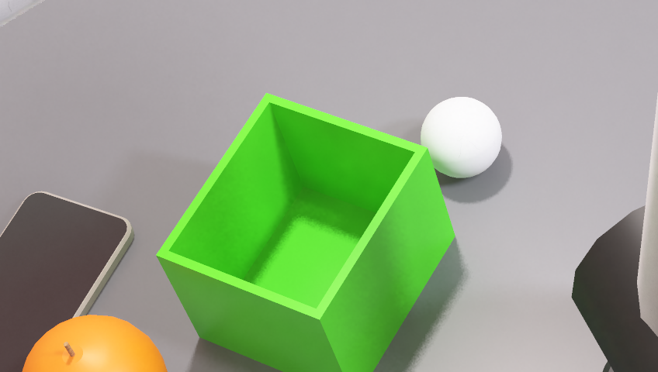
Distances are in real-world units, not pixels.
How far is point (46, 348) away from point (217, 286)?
0.091 meters

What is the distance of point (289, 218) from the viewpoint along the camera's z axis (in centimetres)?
110.5

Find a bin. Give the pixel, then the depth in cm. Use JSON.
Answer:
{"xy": [303, 237], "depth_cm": 109.5}

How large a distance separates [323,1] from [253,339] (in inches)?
9.55

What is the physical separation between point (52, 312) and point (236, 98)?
16.6 centimetres

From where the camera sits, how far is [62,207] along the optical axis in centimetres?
113.7

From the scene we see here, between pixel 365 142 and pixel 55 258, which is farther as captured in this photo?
pixel 55 258

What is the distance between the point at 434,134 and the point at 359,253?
0.110 m

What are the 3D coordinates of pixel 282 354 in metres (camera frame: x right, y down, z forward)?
(-0.023, 0.085, 1.034)

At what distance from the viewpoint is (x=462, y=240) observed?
107.5 centimetres

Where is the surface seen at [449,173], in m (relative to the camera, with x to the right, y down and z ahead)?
(0.063, -0.006, 1.081)

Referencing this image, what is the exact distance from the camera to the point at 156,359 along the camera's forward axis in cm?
102.0

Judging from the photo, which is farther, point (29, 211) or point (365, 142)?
point (29, 211)

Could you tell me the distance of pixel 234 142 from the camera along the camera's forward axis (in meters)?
1.044

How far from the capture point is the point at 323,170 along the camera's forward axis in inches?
42.74

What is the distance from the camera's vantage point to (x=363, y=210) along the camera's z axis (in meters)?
1.097

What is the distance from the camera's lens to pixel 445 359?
1036 millimetres
